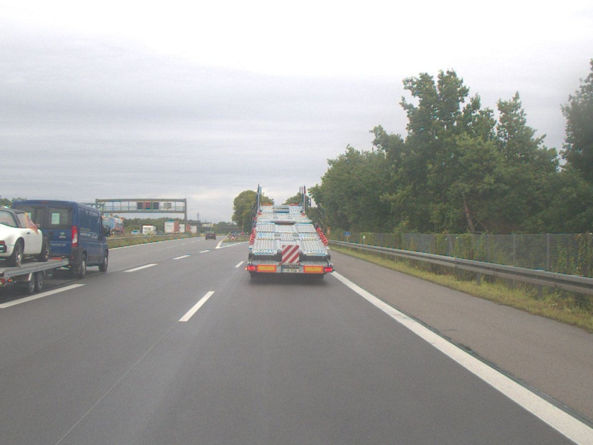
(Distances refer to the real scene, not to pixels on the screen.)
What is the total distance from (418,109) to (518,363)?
1425 inches

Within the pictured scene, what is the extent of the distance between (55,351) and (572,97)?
95.1 ft

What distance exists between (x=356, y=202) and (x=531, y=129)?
36639mm

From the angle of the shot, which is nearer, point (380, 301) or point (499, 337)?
point (499, 337)

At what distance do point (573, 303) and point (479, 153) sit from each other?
2464cm

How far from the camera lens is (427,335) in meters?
10.2

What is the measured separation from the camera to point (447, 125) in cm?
4522

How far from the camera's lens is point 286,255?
19.3 meters

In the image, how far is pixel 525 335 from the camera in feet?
34.4

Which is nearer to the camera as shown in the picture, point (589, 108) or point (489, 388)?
point (489, 388)

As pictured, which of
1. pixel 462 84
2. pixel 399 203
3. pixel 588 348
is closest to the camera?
pixel 588 348

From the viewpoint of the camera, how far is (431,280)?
72.2 feet

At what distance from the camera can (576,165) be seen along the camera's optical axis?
34.6 meters

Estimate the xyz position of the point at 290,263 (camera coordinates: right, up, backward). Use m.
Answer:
(-0.17, -1.13, -19.75)

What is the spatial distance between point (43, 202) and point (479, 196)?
1023 inches

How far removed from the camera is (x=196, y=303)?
1397cm

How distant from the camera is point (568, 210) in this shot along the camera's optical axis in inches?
1208

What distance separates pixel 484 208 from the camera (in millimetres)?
37188

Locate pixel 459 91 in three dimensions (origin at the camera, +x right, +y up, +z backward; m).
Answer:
(10.67, 8.15, -45.63)

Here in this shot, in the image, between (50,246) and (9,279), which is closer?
(9,279)

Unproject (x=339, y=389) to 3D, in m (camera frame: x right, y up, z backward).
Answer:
(0.41, -1.53, -6.64)

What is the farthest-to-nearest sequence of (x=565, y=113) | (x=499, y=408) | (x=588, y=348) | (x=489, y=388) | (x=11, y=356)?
(x=565, y=113) > (x=588, y=348) > (x=11, y=356) > (x=489, y=388) > (x=499, y=408)

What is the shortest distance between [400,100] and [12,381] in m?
40.4
